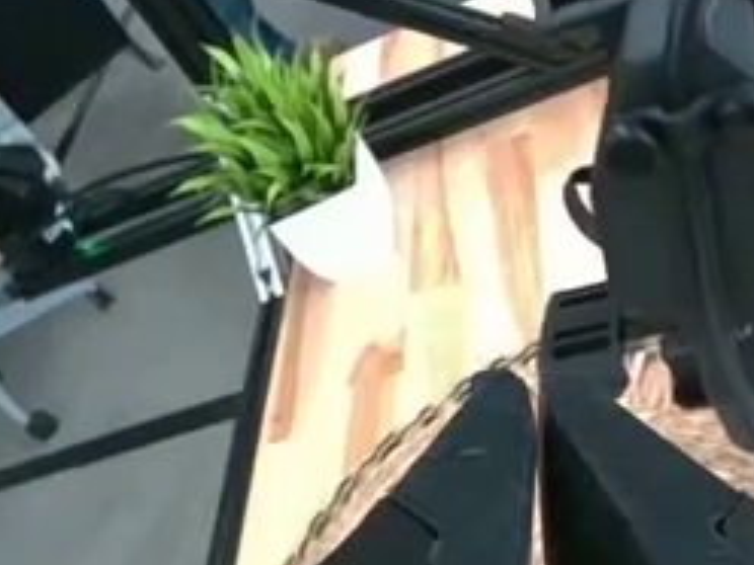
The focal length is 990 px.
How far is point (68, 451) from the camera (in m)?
2.057
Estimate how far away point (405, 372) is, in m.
0.575
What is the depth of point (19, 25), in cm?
311.9
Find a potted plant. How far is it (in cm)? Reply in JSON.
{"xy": [275, 123], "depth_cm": 58.6}
